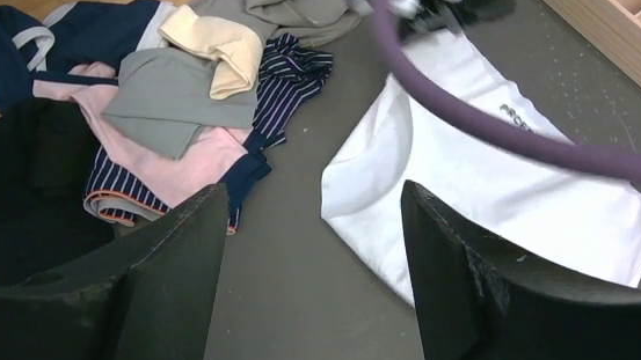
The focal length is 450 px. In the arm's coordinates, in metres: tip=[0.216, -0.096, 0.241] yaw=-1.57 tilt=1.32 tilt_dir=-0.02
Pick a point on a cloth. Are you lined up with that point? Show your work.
Cloth: pixel (160, 107)
Going straight down, the gripper lands at: (296, 287)
Gap right in the image ≈ -0.112 m
Gap up in the image ≈ 0.130 m
Image right, in the arm's axes = (cos(yaw), sin(yaw)) = (cos(-1.57), sin(-1.57)) = (0.001, -1.000)
Image up, in the arm's axes = (-sin(yaw), cos(yaw)) = (1.000, 0.001)
Move = gap right × image right + gap up × image up = -0.112 × (0.001, -1.000) + 0.130 × (1.000, 0.001) = (0.130, 0.112) m
New position = tip + move = (0.216, -0.096) + (0.130, 0.112) = (0.346, 0.016) m
Distance to move = √(0.130² + 0.112²) = 0.172 m
Lined up (within 0.02 m)? 0.172 ≥ 0.02, so no
